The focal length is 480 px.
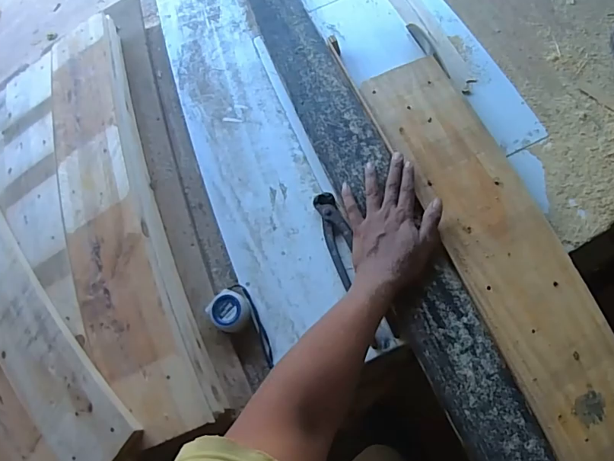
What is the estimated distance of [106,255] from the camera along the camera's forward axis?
608 millimetres

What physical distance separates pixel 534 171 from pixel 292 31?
0.454 meters

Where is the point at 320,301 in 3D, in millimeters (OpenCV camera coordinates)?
(17, 92, 614)

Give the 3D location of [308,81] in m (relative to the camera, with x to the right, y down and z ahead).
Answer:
(-0.002, -0.230, 0.712)

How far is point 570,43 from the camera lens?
2.154 feet

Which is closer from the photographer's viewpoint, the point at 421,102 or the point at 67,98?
the point at 421,102

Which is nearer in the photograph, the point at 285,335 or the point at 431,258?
the point at 431,258

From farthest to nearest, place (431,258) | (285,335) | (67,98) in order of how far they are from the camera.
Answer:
(67,98) → (285,335) → (431,258)

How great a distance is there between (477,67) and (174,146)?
1.665ft

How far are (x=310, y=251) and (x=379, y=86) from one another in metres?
0.265

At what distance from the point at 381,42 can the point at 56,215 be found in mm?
584

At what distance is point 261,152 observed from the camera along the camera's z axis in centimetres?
71.1

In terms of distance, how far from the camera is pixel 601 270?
1164 mm

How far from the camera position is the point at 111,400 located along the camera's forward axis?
1.705 ft

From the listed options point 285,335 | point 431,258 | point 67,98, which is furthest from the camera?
point 67,98

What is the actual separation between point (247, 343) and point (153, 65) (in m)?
0.569

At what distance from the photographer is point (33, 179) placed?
69.9cm

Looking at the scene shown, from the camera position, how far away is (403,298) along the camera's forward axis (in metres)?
0.561

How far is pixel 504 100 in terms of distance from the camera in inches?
25.46

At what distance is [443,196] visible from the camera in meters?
0.596

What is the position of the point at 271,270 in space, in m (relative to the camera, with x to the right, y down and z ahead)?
(-0.049, 0.055, 0.645)

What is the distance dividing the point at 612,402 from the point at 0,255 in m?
0.885
